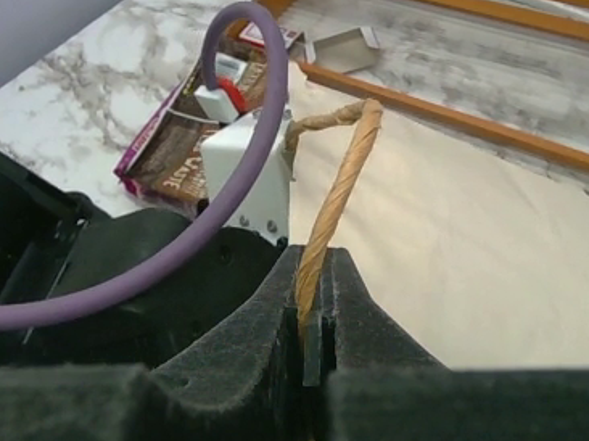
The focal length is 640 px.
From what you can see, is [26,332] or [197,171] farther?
[197,171]

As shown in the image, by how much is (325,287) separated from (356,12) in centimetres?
69.6

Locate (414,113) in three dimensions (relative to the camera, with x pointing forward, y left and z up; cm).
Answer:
(62.7, -12.1, 10.8)

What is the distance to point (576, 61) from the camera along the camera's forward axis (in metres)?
0.626

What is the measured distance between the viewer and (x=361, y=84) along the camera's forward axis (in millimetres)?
646

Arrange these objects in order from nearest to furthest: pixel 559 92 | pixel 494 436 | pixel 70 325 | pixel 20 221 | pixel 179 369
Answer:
pixel 494 436 → pixel 179 369 → pixel 70 325 → pixel 20 221 → pixel 559 92

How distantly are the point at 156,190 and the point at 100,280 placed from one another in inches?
14.58

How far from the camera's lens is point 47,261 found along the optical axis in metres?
0.241

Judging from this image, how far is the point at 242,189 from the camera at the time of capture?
20.7 centimetres

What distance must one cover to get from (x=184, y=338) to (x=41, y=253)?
79 millimetres

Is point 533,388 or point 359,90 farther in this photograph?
point 359,90

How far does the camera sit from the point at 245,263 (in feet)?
0.719

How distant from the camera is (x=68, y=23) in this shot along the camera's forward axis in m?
0.879

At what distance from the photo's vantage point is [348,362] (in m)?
0.080

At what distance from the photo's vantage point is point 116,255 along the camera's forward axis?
206 mm

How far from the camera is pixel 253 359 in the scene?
0.271 ft

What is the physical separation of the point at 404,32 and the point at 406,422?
726 mm

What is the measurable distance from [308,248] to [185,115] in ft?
1.595

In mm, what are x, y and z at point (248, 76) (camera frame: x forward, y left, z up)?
(593, 43, 135)

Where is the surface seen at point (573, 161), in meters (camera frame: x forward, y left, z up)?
(0.538, -0.246, 0.051)

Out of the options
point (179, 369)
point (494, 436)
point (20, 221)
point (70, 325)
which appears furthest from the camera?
point (20, 221)

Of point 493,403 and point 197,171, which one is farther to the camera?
point 197,171
